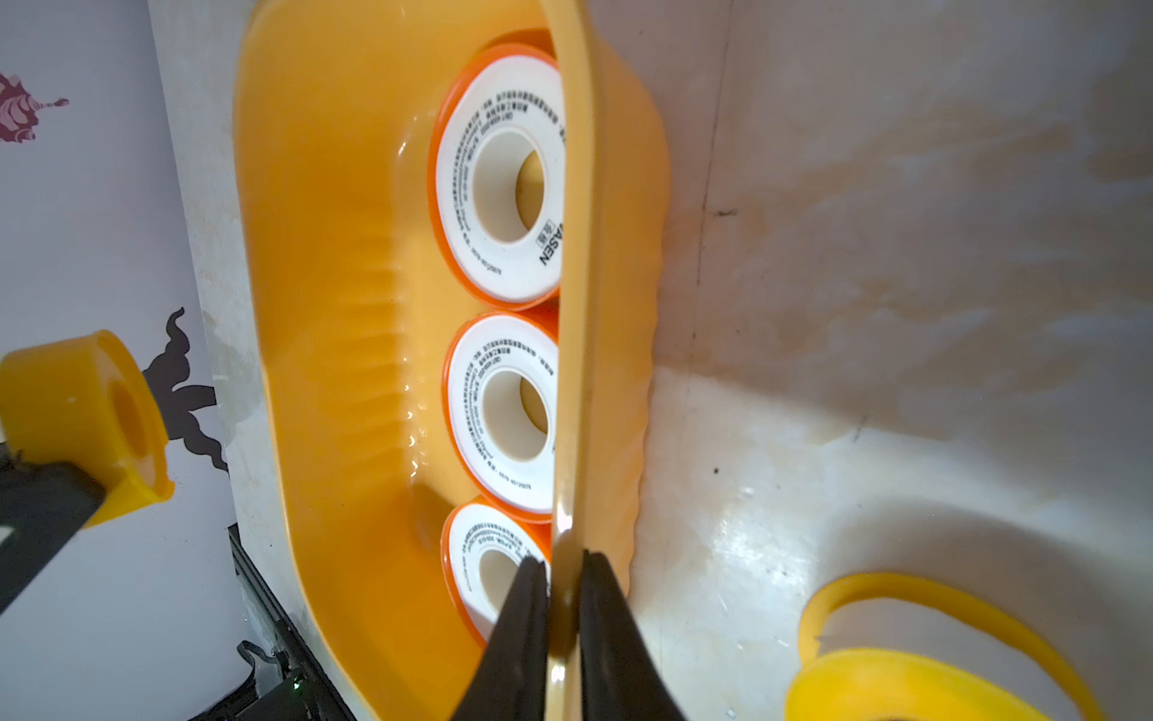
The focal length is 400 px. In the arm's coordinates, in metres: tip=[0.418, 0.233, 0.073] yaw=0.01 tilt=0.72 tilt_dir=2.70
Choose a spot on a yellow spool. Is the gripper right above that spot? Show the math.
Yellow spool: pixel (93, 416)
Where the gripper would land: (622, 527)
Error right in the image ≈ -0.123 m
Error up in the image ≈ 0.027 m
Image right, in the arm's axes = (cos(yaw), sin(yaw)) = (cos(0.01), sin(0.01)) = (1.000, 0.010)
Image up, in the arm's axes = (-sin(yaw), cos(yaw)) = (-0.010, 1.000)
Move = error right × image right + error up × image up = -0.123 × (1.000, 0.010) + 0.027 × (-0.010, 1.000) = (-0.123, 0.026) m
Goal = tip + move = (0.418, 0.233) + (-0.123, 0.026) = (0.295, 0.259) m
Distance to move = √((-0.123)² + 0.026²) = 0.126 m
Lined up (within 0.02 m)? 0.126 ≥ 0.02, so no
